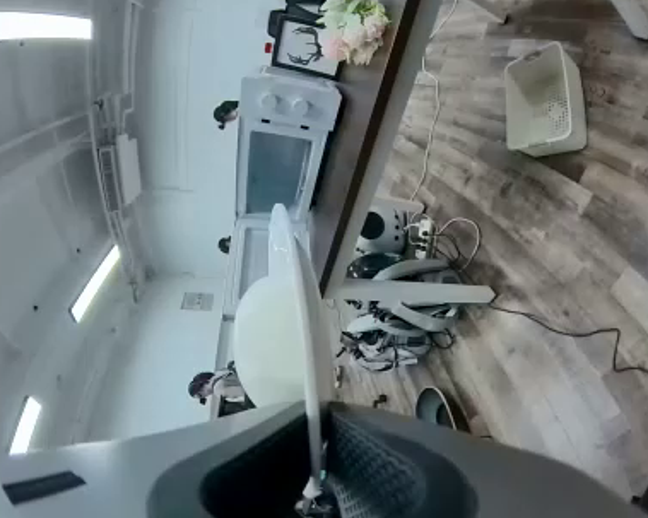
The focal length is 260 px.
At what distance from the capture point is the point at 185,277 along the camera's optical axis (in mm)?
4703

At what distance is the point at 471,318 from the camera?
107.4 cm

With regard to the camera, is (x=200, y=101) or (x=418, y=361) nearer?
(x=418, y=361)

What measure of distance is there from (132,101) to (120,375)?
388.2cm

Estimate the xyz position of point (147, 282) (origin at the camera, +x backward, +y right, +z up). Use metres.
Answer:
(-4.371, -3.354, -0.403)

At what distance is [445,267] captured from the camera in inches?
46.18

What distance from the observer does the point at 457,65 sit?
4.255ft

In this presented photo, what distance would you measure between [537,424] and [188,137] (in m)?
4.641

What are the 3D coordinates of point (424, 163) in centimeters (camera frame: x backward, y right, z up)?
(-157.0, 64.6, 62.8)

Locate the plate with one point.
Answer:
(279, 327)

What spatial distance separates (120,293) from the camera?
3688 millimetres

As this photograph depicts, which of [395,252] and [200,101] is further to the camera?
[200,101]

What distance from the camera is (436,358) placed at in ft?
4.080

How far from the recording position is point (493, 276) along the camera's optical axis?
3.244 feet

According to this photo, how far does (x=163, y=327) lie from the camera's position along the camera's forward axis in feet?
12.458

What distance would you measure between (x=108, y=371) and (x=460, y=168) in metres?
4.799

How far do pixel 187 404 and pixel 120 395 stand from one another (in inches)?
39.78

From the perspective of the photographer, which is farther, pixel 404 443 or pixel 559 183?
pixel 559 183
